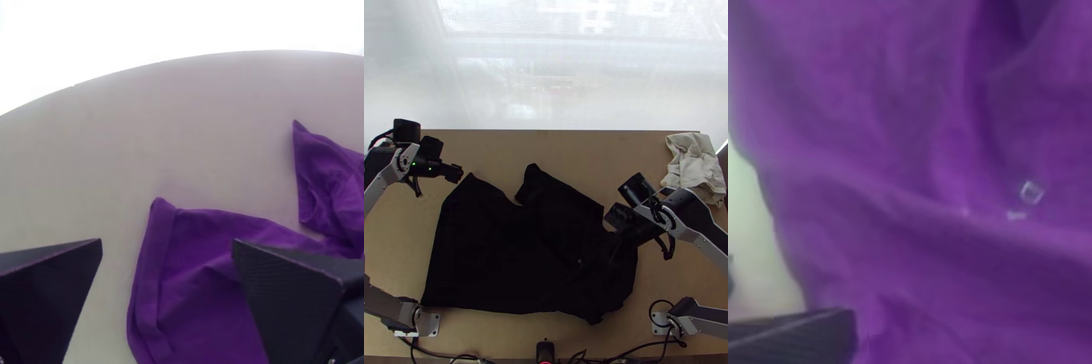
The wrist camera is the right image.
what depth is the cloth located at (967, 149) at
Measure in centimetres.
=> Looks like 25.3 centimetres.
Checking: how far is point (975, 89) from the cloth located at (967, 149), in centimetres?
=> Roughly 3.1 centimetres in a straight line.
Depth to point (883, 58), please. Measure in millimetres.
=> Depth: 284 millimetres.
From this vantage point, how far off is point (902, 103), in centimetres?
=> I'd estimate 27.3 centimetres.
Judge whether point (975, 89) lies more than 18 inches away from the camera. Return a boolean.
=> False
